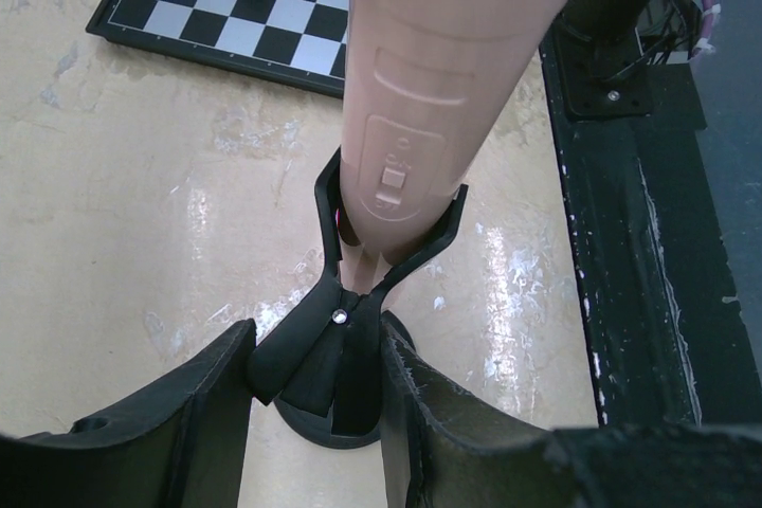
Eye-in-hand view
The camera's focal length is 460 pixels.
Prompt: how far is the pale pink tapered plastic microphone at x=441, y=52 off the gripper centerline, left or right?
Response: 0.025 meters to the right

